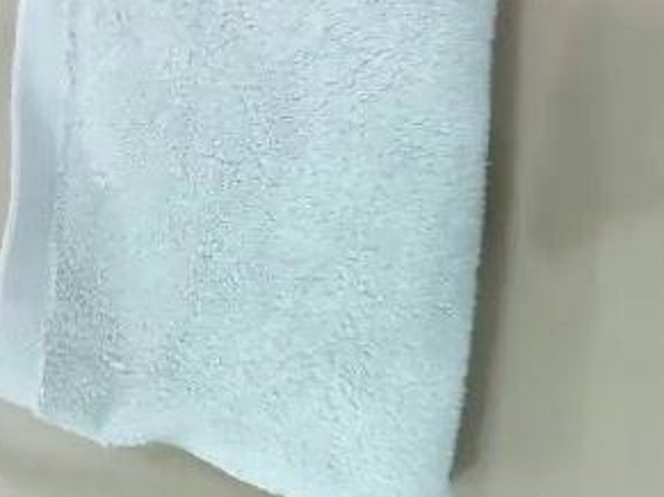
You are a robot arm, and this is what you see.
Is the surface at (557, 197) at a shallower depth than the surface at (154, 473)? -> yes
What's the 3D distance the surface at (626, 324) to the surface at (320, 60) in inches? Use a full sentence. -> As the crow flies, the surface at (626, 324) to the surface at (320, 60) is 4.7 inches.
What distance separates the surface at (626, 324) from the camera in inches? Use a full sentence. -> The surface at (626, 324) lies at roughly 8.5 inches from the camera.
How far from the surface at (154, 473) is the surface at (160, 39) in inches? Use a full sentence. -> The segment joining the surface at (160, 39) and the surface at (154, 473) has a length of 6.5 inches.
